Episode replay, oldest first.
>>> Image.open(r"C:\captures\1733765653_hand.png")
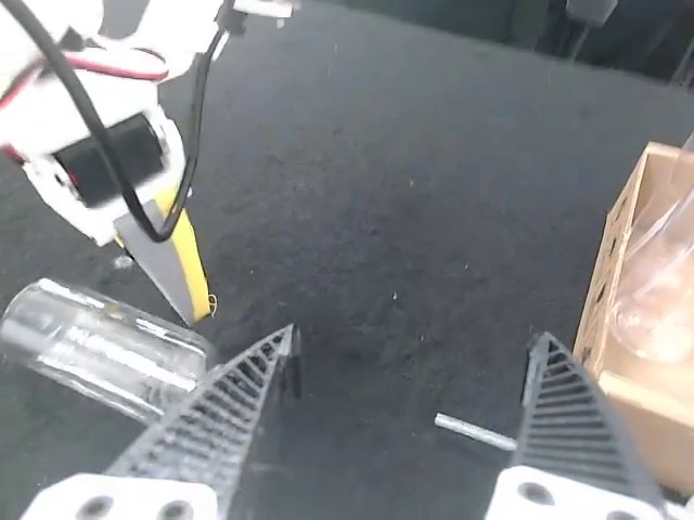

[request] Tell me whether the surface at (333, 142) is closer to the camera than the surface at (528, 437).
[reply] no
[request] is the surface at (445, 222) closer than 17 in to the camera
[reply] yes
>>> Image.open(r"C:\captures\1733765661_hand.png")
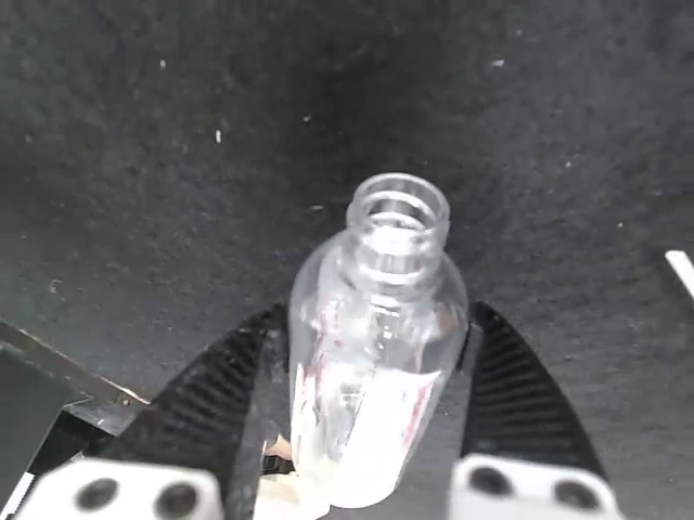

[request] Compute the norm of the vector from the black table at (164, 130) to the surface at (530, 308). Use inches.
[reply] 4.1
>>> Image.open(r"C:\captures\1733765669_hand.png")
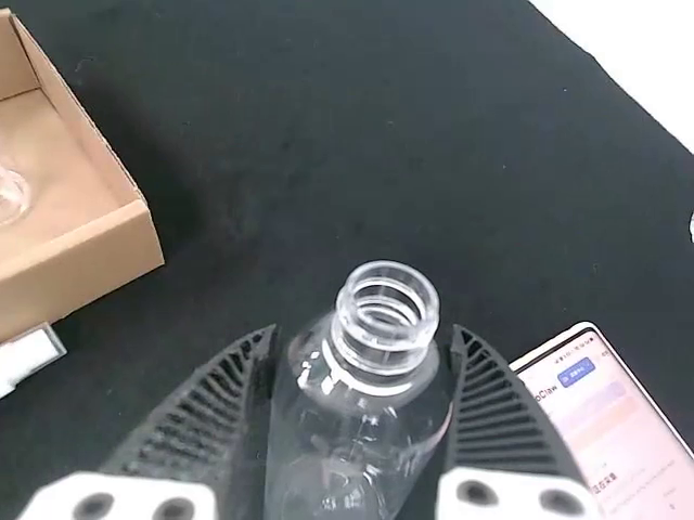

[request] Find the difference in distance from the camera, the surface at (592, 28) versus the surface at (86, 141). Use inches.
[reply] 4.7
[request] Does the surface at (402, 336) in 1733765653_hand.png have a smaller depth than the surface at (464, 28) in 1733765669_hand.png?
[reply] yes
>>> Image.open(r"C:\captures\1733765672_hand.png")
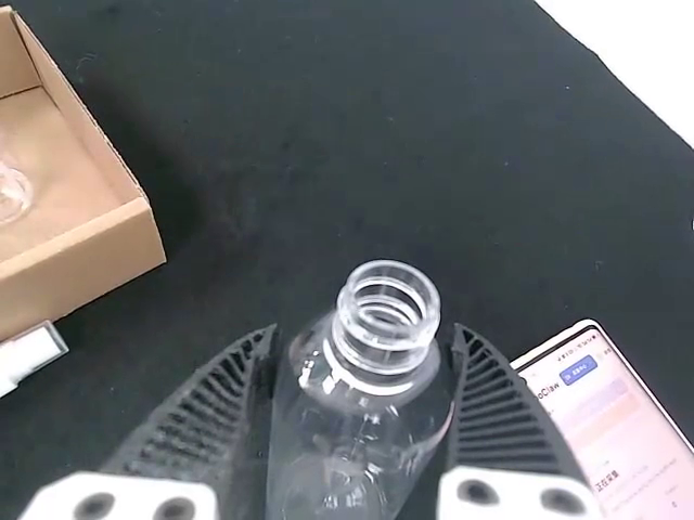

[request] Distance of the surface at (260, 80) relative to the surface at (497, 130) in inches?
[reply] 6.0
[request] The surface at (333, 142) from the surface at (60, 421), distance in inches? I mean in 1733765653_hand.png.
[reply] 8.7
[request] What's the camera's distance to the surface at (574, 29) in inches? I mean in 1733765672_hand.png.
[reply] 14.3
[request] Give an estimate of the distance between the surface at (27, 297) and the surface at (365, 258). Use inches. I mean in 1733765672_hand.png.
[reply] 6.2
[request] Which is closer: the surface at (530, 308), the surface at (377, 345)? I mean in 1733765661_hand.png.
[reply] surface at (377, 345)
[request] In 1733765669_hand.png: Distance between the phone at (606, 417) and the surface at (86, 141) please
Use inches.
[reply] 11.6
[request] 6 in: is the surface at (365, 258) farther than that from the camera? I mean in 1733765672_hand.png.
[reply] yes
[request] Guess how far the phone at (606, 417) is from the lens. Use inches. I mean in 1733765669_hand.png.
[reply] 9.6
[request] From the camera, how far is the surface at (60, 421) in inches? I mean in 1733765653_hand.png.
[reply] 8.7
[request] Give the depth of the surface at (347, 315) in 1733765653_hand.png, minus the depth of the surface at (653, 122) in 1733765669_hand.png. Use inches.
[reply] -3.5
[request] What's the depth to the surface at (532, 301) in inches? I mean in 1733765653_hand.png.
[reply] 9.8
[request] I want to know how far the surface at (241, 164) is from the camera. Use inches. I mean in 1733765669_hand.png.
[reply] 11.0
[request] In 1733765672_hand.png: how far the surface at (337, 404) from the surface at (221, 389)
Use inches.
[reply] 1.1
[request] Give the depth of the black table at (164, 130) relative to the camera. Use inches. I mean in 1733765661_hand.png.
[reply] 4.4
